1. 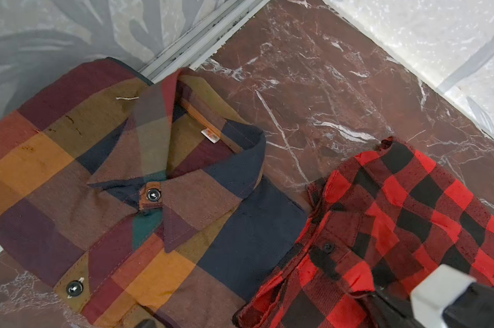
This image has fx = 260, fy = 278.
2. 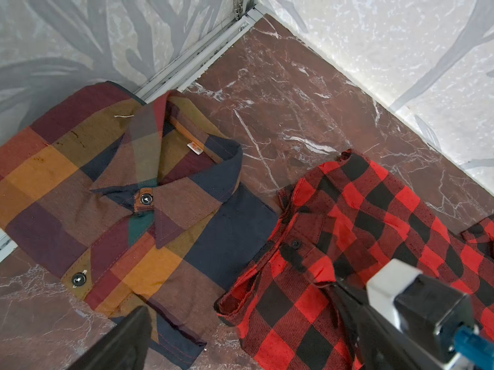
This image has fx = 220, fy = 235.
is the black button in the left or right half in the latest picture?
Left
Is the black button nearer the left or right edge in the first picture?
Left
